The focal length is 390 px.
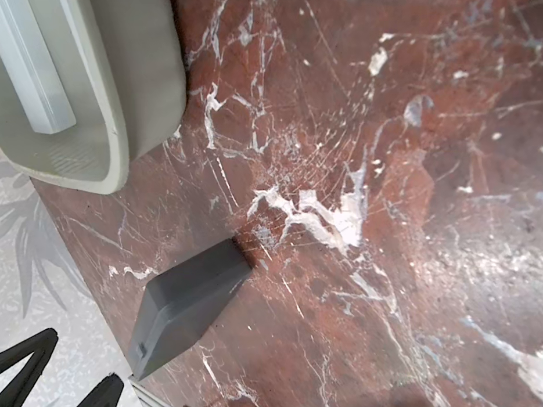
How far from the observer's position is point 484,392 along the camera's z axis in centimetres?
17.8

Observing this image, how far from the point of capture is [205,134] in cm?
24.4

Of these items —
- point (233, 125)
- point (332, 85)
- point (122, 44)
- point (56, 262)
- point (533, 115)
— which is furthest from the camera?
point (56, 262)

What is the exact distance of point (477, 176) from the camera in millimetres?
141

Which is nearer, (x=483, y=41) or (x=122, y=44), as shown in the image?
(x=483, y=41)

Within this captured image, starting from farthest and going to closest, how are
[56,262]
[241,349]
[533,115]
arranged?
[56,262] → [241,349] → [533,115]

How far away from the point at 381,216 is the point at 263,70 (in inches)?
3.30

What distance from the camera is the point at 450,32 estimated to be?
0.422ft

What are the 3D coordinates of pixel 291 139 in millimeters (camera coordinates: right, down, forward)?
(9, -29, 195)

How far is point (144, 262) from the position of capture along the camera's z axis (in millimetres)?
427

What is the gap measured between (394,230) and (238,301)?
0.539ft

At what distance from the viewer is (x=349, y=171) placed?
0.178 meters

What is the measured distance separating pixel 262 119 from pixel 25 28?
281mm

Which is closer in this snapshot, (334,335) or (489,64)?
(489,64)

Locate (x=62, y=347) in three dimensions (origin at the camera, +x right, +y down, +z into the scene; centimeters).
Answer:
(-40.8, 26.1, 73.4)

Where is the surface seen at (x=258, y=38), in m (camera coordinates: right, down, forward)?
(-0.007, -0.071, 0.182)

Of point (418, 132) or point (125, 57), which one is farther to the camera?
point (125, 57)

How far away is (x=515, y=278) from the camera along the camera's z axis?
14.8 centimetres

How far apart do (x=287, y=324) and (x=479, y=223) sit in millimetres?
156

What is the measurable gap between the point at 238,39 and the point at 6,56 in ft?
1.017

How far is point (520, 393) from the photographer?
0.545 feet

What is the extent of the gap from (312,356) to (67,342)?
25.97 inches

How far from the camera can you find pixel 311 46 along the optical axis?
165 mm
